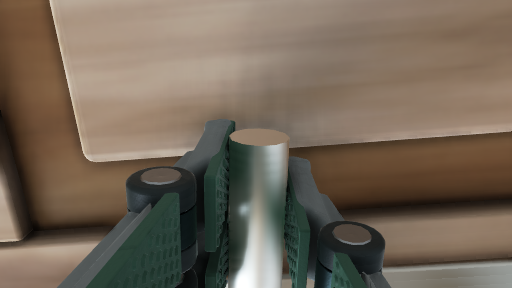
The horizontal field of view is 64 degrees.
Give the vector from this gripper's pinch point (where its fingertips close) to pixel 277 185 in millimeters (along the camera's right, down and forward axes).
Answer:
(8, -10, -21)

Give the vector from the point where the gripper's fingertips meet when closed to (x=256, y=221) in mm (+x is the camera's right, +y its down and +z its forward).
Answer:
(0, 4, -20)

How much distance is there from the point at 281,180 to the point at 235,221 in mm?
24

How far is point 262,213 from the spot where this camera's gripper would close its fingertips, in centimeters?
2.0

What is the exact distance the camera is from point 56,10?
194 millimetres

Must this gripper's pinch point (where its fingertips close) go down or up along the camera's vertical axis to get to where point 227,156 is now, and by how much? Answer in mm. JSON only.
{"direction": "up", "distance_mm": 20}

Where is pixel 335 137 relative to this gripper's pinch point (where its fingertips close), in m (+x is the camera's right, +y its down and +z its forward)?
(0.041, -0.028, 0.038)

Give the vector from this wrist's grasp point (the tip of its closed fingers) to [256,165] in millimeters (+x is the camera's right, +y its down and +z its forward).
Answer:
(0, -17, -26)

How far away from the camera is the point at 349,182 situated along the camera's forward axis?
22.7 centimetres

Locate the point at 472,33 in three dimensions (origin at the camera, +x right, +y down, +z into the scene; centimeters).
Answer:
(10.3, -5.2, 19.5)

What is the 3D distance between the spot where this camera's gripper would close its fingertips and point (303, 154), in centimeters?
5.8

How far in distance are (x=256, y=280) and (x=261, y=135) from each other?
0.057 m

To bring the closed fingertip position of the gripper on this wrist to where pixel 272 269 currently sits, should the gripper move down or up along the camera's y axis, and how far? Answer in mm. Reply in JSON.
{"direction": "down", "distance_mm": 25}

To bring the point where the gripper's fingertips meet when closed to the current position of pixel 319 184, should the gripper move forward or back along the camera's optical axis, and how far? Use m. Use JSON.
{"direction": "forward", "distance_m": 0.054}

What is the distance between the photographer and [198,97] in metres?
0.206

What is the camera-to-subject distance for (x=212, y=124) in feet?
0.579

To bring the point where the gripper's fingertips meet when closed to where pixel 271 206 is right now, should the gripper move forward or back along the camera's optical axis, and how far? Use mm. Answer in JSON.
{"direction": "back", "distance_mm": 20}

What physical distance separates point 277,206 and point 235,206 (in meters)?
0.016

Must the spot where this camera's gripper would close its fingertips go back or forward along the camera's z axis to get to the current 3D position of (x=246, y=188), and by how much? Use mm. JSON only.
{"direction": "back", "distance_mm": 22}

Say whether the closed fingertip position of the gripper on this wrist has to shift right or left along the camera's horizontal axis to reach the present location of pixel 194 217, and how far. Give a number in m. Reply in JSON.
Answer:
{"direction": "left", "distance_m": 0.018}
